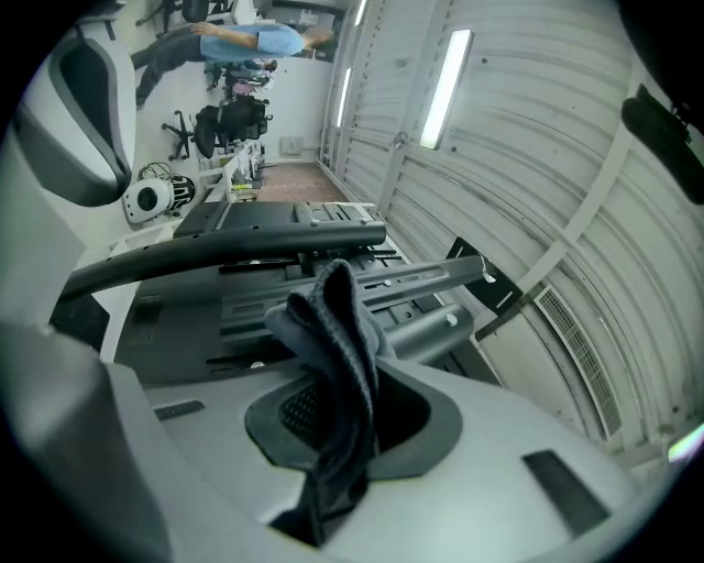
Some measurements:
**Question:** whether the spot at x=369, y=250 is farther from the viewer than the spot at x=348, y=156
**Answer:** nope

**Question:** What's the range from the camera to the spot at x=310, y=151? A rough figure will do.
**Answer:** 4.0 meters

**Question:** From the spot at x=477, y=223, how far is the spot at x=287, y=267? A rough figure will do.
**Answer:** 1.6 meters

**Question:** Looking at this photo, is the spot at x=243, y=181 or the spot at x=287, y=267 farther from where the picture was taken?
**Answer:** the spot at x=243, y=181

**Question:** Could you estimate how far the spot at x=477, y=223 is from the camera? A rough figure will do.
**Answer:** 1.3 meters

**Question:** i need the depth for the spot at x=218, y=291
A rough figure will do.
**Answer:** 0.2 meters

**Question:** What's the distance between the spot at x=310, y=151 and the spot at x=348, y=156? A rough figure will do.
**Answer:** 1.6 meters

**Question:** Kindly provide the distance between the spot at x=243, y=181 and the spot at x=369, y=250. A rough figure will do.
**Answer:** 2.4 meters

